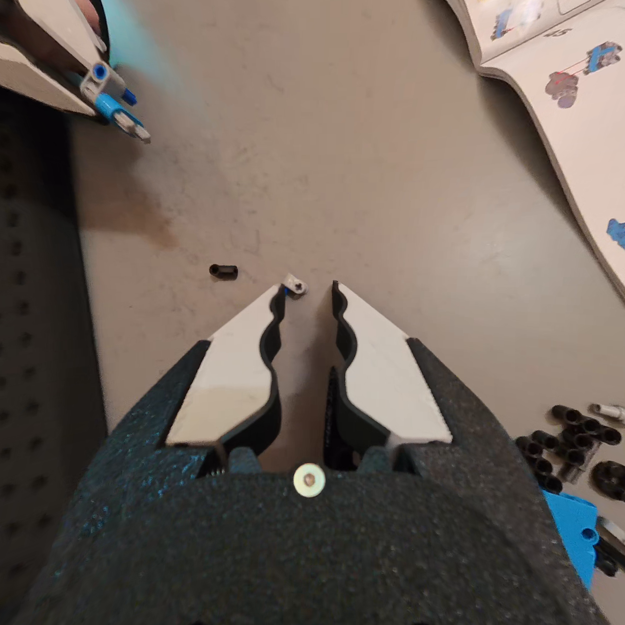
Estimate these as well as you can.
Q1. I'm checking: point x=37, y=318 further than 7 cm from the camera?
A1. yep

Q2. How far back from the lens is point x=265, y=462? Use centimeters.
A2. Somewhere near 15.2 cm.

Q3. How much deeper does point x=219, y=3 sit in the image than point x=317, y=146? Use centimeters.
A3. 2.6 cm farther.

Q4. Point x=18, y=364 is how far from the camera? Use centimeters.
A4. The depth is 16.5 cm.

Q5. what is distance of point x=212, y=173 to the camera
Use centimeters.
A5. 18.0 cm from the camera.

